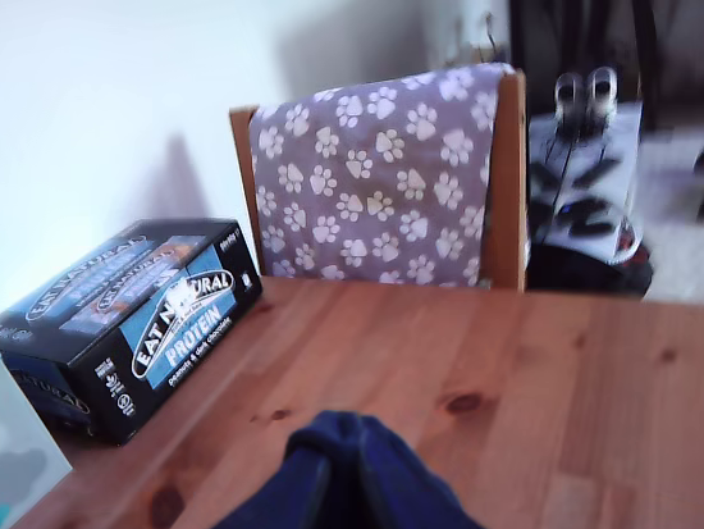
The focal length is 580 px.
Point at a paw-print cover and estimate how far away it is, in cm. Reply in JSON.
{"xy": [380, 178], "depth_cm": 61.0}
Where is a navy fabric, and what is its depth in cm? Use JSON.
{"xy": [406, 493], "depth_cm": 9.6}
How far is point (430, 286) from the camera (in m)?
0.585
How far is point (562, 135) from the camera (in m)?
1.737
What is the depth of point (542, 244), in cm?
89.7
